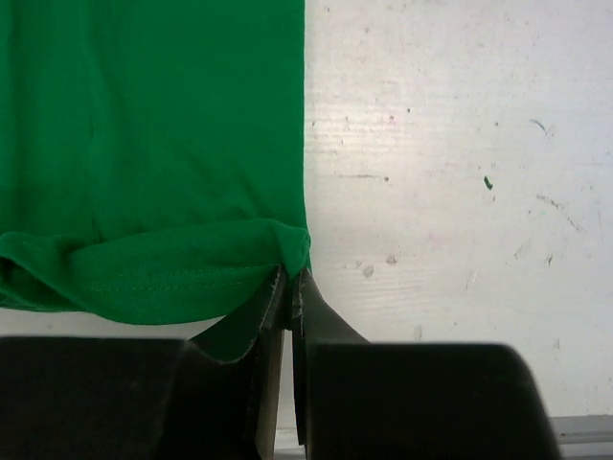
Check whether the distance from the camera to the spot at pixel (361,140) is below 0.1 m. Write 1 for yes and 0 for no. 0
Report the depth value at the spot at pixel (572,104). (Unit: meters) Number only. 0.221
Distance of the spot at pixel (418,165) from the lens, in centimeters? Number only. 21.9
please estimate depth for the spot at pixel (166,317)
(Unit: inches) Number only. 7.4
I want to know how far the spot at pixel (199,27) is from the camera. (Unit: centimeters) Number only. 19.7
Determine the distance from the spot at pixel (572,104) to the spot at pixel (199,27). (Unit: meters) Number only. 0.218
